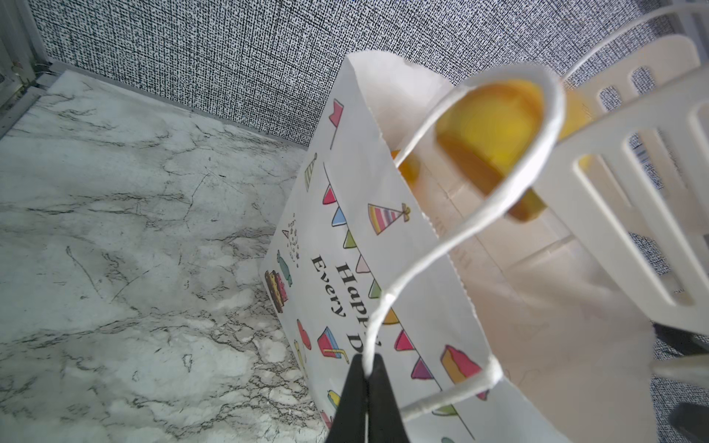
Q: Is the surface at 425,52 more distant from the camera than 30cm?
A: Yep
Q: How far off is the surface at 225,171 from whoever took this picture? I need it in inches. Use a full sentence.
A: The surface at 225,171 is at a depth of 14.1in.
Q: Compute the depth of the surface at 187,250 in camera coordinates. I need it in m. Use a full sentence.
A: Relative to the camera, the surface at 187,250 sits at a depth of 0.283m.
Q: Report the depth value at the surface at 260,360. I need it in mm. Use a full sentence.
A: The distance from the camera to the surface at 260,360 is 267mm.
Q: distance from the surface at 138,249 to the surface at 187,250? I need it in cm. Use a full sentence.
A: A straight line from the surface at 138,249 to the surface at 187,250 would be 4.2cm long.
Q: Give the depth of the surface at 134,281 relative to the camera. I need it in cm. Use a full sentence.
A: Relative to the camera, the surface at 134,281 sits at a depth of 24.6cm.
